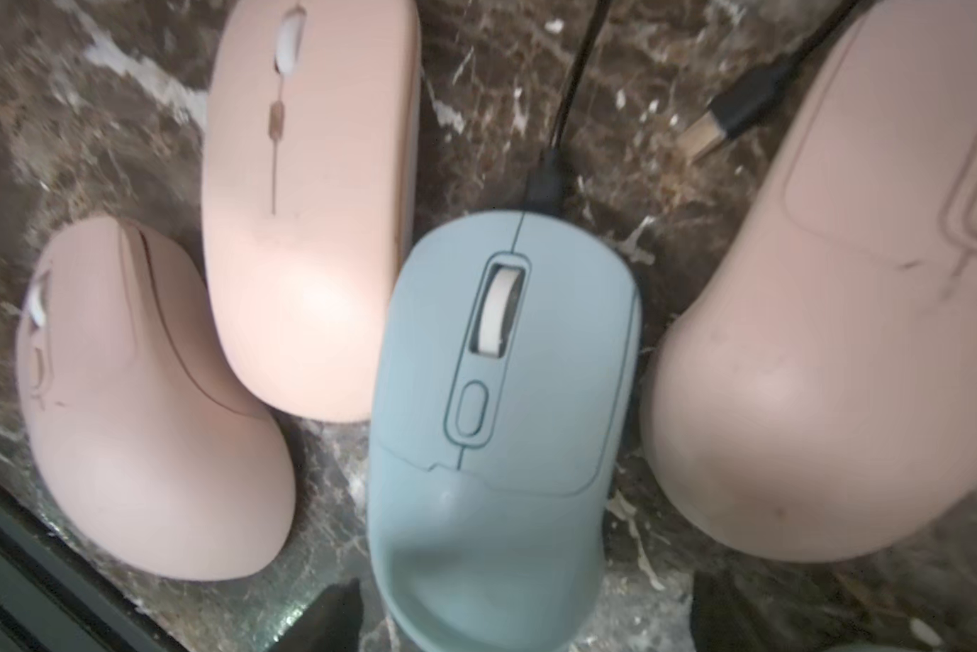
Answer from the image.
Input: Along the tool's pointing axis, how far past the tip is the loose plug at (724, 118)? I need it in cm. A rough figure will do.
Output: 5
Input: What is the lateral distance, with direction, from the gripper tips to the big pink mouse at (917, 297)? I need it in cm. A rough figure will do. Count right as positive.
Output: 6
Input: TCP to the flat pink mouse at (314, 209), side/vertical/depth components? I need it in cm. A rough figure will do. Use signs: + is right and up and forward.
Output: -5, 6, 5
Input: Where does the big pink mouse at (917, 297) lie vertically with respect to the gripper's line of approach, according to the wrist camera? I need it in cm. A rough figure will do. Count up as positive.
Output: 6
Input: Please tell me the depth of the small blue mouse at (497, 430) as seen from the camera. I need it in cm. A rough figure will do.
Output: 9
Input: For alignment with the loose plug at (724, 118), how much vertical motion in the tool frame does the gripper need? I need it in cm. A rough figure will do. Count up as positive.
Output: 8
